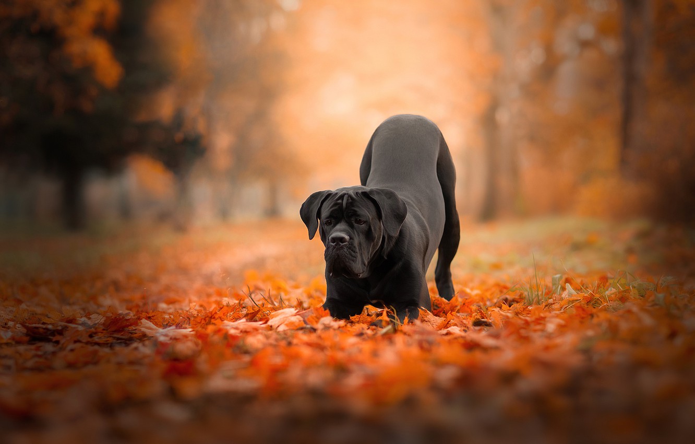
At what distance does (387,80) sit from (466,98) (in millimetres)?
3561

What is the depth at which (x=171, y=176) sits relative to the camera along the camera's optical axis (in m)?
19.8

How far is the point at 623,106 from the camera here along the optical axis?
13.3 m

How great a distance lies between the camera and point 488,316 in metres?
3.83

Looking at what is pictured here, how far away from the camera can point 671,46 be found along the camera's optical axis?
1510 cm

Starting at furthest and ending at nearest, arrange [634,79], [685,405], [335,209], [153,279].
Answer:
[634,79]
[153,279]
[335,209]
[685,405]

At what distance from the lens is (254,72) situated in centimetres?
2202

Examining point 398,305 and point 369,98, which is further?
point 369,98

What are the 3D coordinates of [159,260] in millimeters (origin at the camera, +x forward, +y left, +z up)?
(10773, 3874, -792)

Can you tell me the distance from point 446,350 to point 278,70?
2184cm

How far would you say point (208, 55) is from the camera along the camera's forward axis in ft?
60.1

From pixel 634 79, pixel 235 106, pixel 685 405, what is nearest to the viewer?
pixel 685 405

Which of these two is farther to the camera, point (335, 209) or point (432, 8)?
point (432, 8)

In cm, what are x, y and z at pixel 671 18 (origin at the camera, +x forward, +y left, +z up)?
(1455, -904, 568)

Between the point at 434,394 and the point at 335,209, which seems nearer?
the point at 434,394

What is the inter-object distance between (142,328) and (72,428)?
1802 mm

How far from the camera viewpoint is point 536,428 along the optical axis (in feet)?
5.59

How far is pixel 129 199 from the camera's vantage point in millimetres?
29188

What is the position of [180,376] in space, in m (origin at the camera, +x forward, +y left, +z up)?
(2.35, 0.75, -0.70)

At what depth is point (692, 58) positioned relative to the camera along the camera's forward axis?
15.2 metres

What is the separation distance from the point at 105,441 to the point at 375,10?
20075mm

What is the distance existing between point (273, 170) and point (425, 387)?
24762mm

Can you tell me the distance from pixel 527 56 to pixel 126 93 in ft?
53.9
